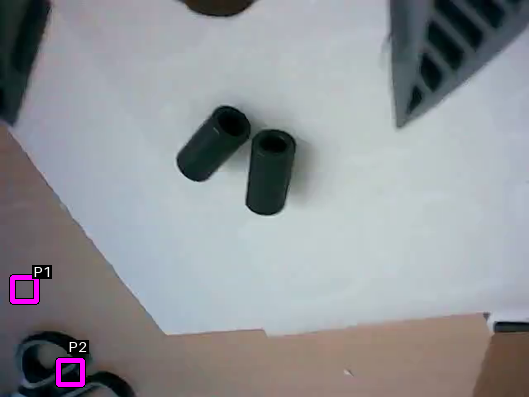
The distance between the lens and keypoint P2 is 207 millimetres.
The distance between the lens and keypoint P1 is 211 millimetres.
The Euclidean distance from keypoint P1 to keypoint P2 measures 52 millimetres.
